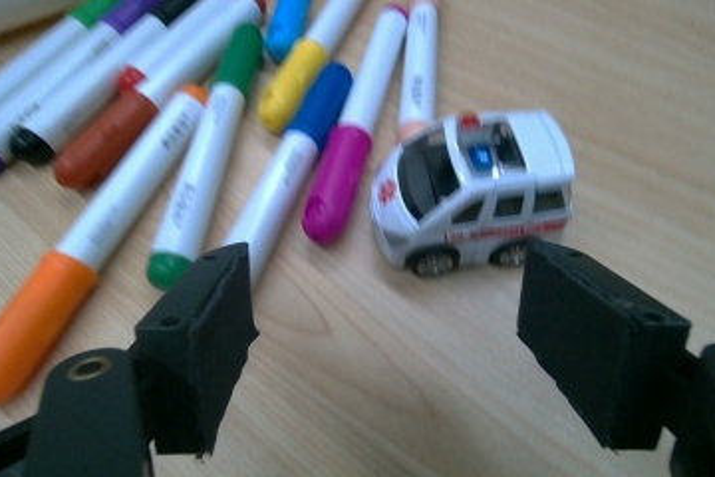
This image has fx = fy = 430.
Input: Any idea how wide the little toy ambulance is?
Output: approx. 6.1 cm
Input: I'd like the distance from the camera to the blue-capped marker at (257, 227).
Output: approx. 14.3 cm
